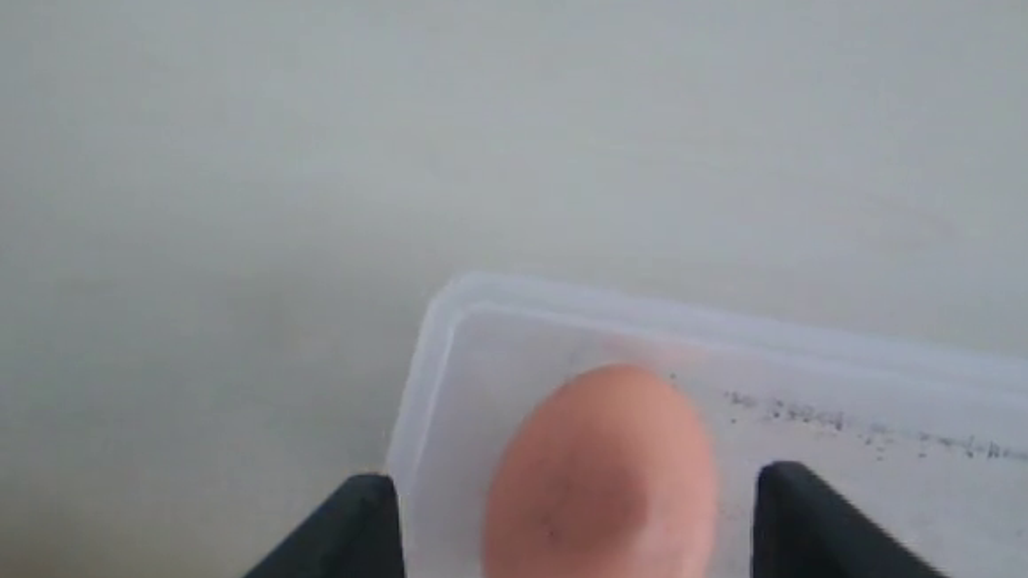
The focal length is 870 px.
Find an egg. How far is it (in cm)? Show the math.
Pixel: (603, 520)
Endpoints: (484, 517), (714, 533)
Apparent size = √((714 − 484)² + (533 − 517)²) = 231 px
True size ≈ 4.3 cm
Distance = focal length × true size / apparent size = 870 × 4.3 / 231 = 16.2 cm
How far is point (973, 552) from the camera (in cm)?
17.4
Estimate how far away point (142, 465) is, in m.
0.23
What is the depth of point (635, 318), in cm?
20.3
